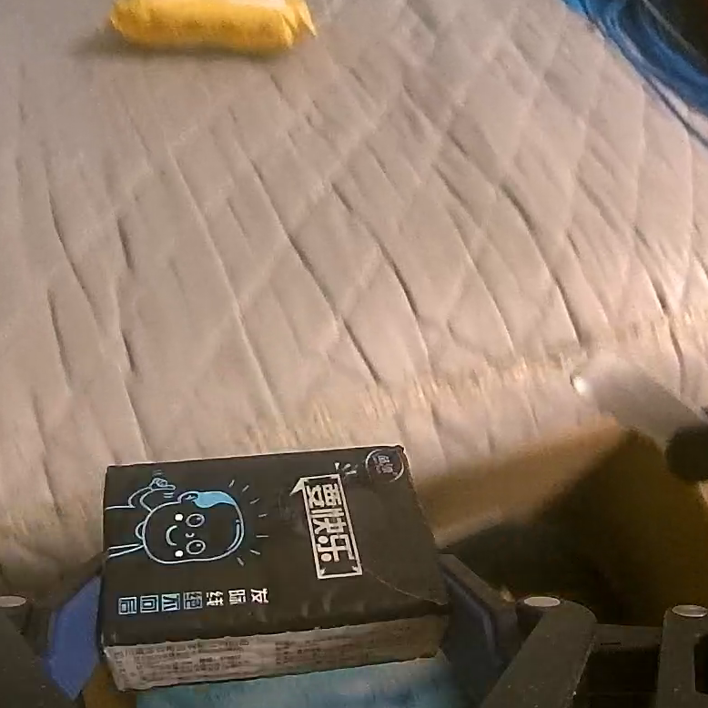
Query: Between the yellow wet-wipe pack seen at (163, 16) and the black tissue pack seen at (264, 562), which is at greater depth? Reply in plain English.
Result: The yellow wet-wipe pack is more distant.
